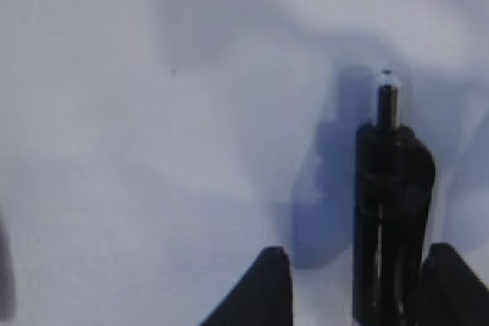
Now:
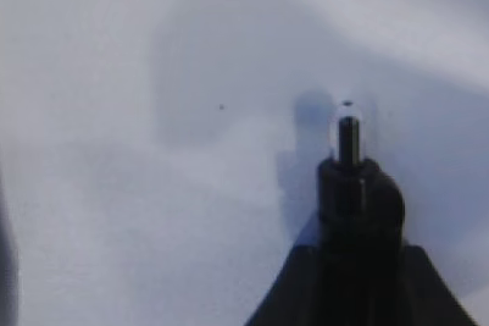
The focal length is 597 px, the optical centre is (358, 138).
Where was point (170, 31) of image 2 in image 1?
[117, 2]
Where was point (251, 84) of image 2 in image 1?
[200, 46]
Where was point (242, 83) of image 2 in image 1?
[191, 46]
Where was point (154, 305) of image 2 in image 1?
[140, 267]
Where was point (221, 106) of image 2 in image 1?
[175, 70]
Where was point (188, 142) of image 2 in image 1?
[149, 107]
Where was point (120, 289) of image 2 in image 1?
[106, 254]
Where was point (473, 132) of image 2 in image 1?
[416, 70]
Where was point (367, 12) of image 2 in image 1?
out of view
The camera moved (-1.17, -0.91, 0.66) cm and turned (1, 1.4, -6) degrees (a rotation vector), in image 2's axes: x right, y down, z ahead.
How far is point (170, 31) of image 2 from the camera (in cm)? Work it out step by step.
In image 1: (117, 2)
Lens distortion: small
Without the rotation = (117, 2) rotated by (-1, -1.4, 6) degrees = (116, -14)
Shift in x = 116 - 170 = -54 px
Pixels from centre = 116 - 358 = -242 px
Depth = (focal length × move right - pixels from centre × move ahead) / shift = (597 × (-1.17) - (-242) × 0.66) / (-54) = (-698.49 - (-159.72)) / (-54) = -538.77 / (-54) = 10.0 cm
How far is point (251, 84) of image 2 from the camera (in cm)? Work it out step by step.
In image 1: (200, 46)
Lens distortion: small
Without the rotation = (200, 46) rotated by (-1, -1.4, 6) degrees = (195, 39)
Shift in x = 195 - 251 = -56 px
Pixels from centre = 195 - 358 = -163 px
Depth = (focal length × move right - pixels from centre × move ahead) / shift = (597 × (-1.17) - (-163) × 0.66) / (-56) = (-698.49 - (-107.58)) / (-56) = -590.91 / (-56) = 10.6 cm
